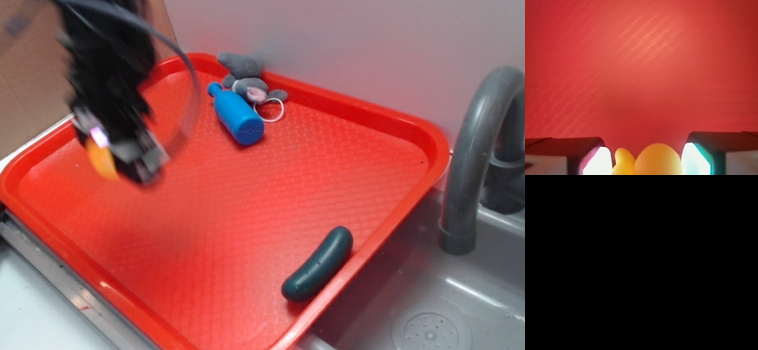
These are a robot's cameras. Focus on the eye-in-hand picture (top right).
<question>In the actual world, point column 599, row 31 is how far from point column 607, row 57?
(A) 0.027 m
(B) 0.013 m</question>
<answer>A</answer>
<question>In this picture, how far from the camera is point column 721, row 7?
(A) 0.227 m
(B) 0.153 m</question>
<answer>B</answer>
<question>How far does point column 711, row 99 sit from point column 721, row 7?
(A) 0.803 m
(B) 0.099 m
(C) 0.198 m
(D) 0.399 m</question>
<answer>B</answer>
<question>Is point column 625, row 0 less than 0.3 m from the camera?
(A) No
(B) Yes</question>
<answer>B</answer>
